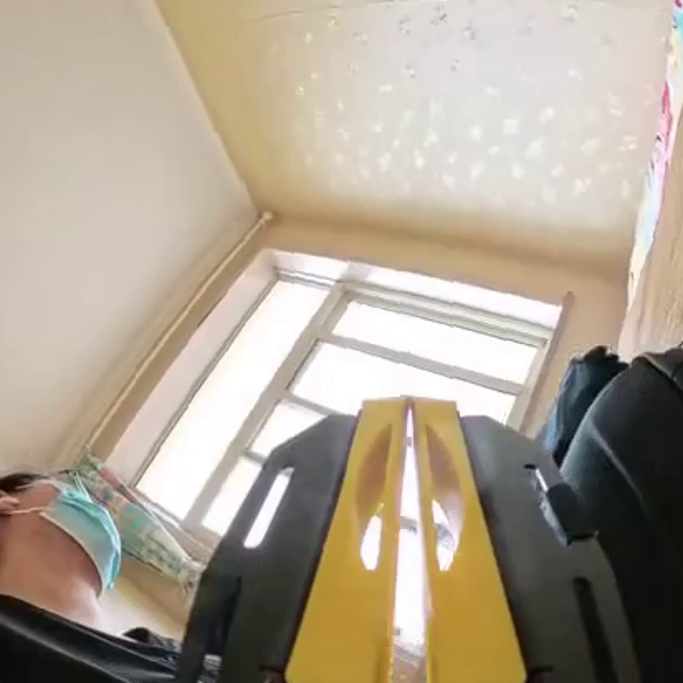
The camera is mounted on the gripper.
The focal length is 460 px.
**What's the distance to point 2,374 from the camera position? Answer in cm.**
About 217.0 centimetres from the camera.

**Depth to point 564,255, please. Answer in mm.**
Looks like 2211 millimetres.

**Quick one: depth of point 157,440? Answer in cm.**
That's 272.6 centimetres.

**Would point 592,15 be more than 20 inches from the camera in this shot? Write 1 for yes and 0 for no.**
1

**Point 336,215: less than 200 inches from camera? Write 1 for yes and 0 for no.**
1

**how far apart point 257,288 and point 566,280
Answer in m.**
About 1.984 metres apart.

